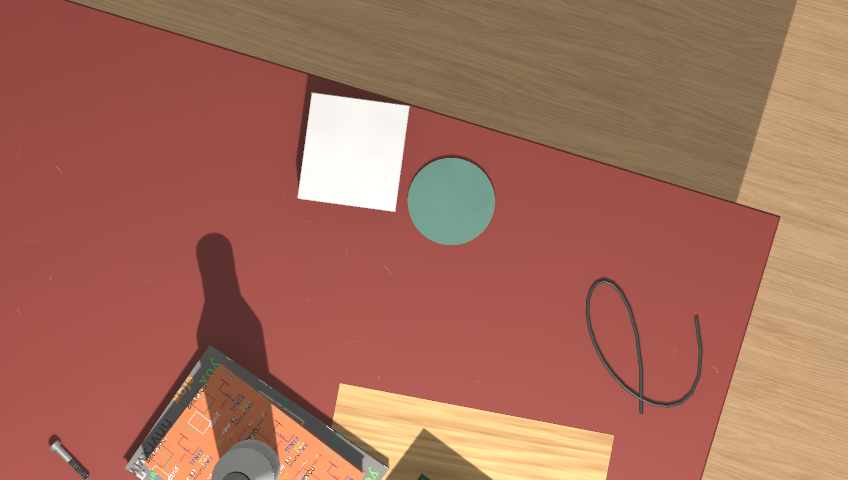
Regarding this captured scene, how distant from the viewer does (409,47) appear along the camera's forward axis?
3.467 metres

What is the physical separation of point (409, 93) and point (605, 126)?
282 millimetres

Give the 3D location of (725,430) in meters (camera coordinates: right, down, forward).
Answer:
(0.428, 0.270, 3.463)

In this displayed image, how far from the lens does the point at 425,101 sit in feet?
11.373

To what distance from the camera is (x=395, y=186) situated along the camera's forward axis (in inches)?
99.00

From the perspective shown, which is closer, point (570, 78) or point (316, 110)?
point (316, 110)

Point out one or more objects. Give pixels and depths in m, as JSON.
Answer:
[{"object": "coaster", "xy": [451, 201], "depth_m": 2.556}]

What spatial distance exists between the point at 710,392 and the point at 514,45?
3.356 ft

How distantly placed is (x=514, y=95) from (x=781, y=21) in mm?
394

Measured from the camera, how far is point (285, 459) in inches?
98.93

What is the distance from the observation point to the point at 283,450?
2513 mm

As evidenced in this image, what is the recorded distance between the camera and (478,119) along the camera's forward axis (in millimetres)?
3467

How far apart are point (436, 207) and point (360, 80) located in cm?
93.6

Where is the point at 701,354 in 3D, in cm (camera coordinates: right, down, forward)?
(29.0, 12.0, 255.5)

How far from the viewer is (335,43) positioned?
11.374ft

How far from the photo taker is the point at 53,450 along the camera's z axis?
2.544 meters

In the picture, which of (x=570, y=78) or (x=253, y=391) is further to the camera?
(x=570, y=78)
